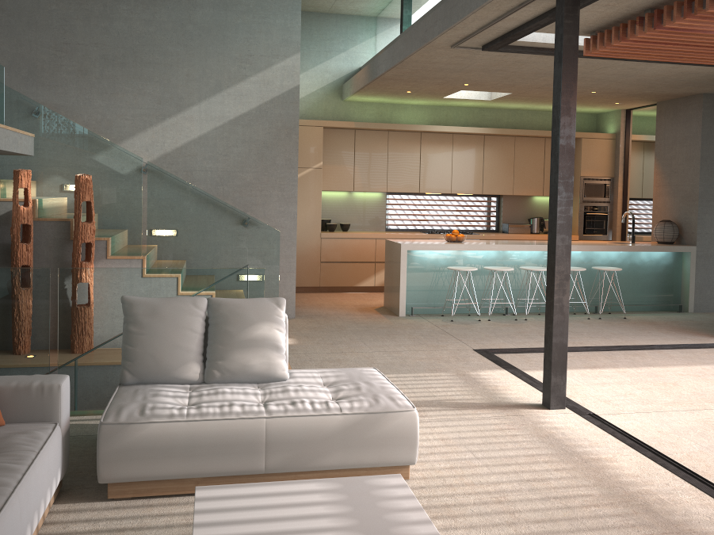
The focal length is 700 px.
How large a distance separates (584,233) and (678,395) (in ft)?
19.8

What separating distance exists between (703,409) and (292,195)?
487cm

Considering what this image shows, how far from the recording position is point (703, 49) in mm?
5718

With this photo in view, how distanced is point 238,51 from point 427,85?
8.46ft

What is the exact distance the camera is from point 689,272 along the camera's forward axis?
31.0 ft

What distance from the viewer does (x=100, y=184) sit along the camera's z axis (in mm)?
6550

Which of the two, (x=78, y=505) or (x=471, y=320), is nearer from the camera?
(x=78, y=505)

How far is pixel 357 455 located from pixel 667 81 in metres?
6.82

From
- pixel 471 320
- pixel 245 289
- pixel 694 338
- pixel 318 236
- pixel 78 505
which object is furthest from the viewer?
pixel 318 236

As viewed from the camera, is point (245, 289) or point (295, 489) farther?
point (245, 289)

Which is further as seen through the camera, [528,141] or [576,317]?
[528,141]

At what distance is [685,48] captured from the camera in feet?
18.7

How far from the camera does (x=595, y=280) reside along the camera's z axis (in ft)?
30.6

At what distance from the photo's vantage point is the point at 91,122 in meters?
7.71

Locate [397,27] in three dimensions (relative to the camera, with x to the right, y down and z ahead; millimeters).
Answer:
(565, -3359, 9602)

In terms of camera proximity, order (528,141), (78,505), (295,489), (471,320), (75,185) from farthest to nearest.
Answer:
(528,141) → (471,320) → (75,185) → (78,505) → (295,489)

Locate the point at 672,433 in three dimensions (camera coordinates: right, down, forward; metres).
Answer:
(2.07, 1.08, 4.67)

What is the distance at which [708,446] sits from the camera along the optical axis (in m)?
4.43

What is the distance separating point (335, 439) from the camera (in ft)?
11.8

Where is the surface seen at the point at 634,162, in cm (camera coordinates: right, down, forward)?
(464, -176, 1158)

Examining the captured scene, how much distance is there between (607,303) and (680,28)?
4.79 m

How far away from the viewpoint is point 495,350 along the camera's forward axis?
691cm

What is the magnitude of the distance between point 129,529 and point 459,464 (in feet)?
5.83
